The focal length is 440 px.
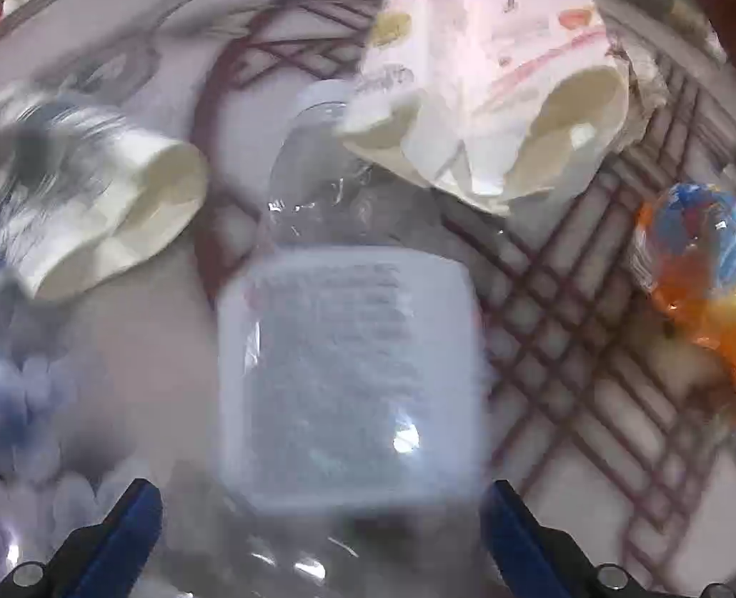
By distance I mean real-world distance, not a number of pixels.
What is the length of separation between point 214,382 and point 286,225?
0.195ft

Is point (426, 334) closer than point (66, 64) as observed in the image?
Yes

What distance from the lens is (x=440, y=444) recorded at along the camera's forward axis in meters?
0.073

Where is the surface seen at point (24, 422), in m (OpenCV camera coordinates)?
(-0.117, 0.038, 0.112)

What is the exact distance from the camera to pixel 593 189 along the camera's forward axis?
18.4 centimetres

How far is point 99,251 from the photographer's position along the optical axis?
132 mm

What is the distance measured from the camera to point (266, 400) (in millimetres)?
77

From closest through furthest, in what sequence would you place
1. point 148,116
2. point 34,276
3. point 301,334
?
point 301,334
point 34,276
point 148,116

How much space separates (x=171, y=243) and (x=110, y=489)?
8.6cm

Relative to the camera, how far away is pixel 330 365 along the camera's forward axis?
7.8cm

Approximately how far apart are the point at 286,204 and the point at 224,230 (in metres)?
0.024

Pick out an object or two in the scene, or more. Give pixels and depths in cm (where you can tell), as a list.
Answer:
- orange snack wrapper [714, 274]
- pink carton [499, 67]: 10.5 cm

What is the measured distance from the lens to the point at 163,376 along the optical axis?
0.126 metres

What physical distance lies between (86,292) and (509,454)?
15.6 cm

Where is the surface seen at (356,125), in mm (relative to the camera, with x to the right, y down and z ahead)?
(-2, -45, 107)

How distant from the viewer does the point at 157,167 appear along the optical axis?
11.2cm

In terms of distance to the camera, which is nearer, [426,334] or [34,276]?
[426,334]

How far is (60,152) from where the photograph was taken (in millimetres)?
108
